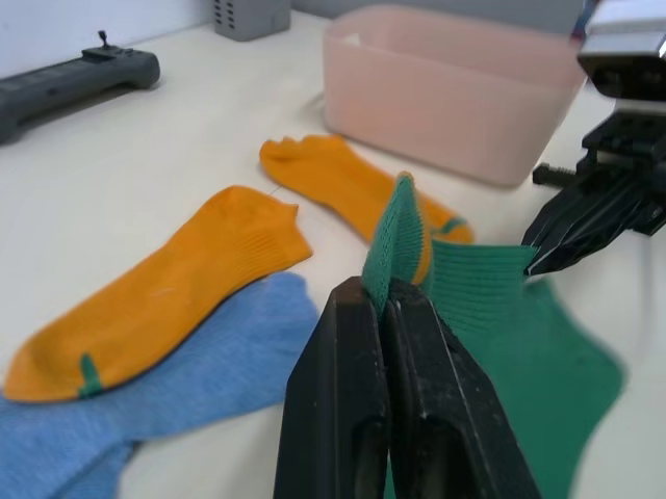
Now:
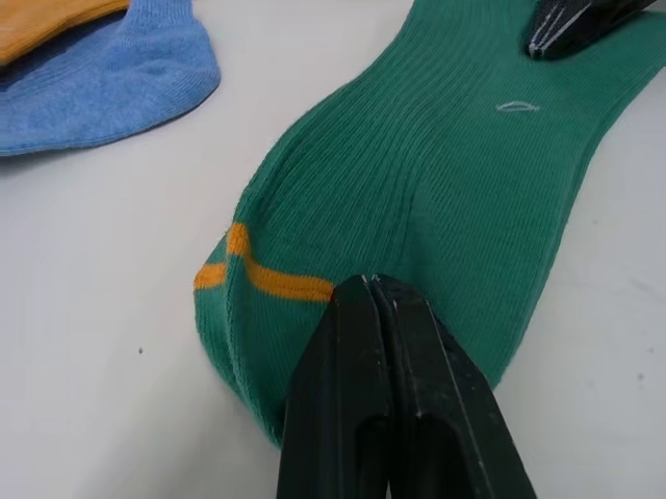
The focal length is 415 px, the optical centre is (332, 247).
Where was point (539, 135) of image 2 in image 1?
[544, 449]
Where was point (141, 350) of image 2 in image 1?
out of view
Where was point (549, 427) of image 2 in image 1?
out of view
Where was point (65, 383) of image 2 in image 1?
out of view
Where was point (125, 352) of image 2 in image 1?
out of view
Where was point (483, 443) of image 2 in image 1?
on the gripper
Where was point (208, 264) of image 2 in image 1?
out of view
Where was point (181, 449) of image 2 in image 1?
out of view
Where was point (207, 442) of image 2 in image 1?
out of view
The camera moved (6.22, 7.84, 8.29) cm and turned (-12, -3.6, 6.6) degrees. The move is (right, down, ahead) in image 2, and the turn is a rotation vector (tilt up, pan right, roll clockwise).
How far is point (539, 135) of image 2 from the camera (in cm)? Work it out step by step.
Same point in image 1: (544, 449)
Lens distortion: small
Without the rotation = (544, 449) rotated by (12, 3.6, -6.6) degrees = (578, 330)
Parallax in y = 330 − 135 = 195 px
Pixels from centre = 330 − 247 = 83 px
Depth = (focal length × move down − pixels from centre × move ahead) ÷ parallax = (415 × 7.84 − 83 × 8.29) ÷ 195 = (3253.6 − 688.07) ÷ 195 = 2565.53 ÷ 195 = 13.2 cm
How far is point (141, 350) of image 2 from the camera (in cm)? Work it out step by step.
Same point in image 1: out of view, so can't triangulate
Depth ≈ 10.0 cm
